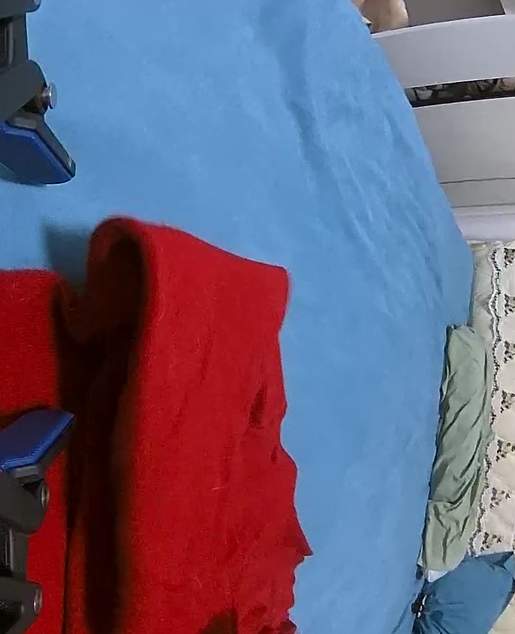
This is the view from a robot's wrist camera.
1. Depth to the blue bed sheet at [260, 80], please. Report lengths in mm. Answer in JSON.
{"result_mm": 275}
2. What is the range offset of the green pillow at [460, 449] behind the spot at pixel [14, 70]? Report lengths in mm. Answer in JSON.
{"result_mm": 951}
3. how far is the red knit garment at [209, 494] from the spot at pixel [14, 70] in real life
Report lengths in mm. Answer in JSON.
{"result_mm": 183}
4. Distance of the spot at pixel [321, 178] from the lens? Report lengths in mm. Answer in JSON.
{"result_mm": 356}
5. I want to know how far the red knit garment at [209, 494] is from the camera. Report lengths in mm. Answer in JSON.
{"result_mm": 203}
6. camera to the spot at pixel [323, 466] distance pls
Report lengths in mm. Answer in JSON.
{"result_mm": 387}
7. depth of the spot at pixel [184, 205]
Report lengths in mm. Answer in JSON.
{"result_mm": 215}
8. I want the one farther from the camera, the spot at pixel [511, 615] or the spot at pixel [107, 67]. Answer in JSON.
{"result": "spot at pixel [511, 615]"}
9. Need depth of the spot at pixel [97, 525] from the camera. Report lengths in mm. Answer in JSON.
{"result_mm": 158}
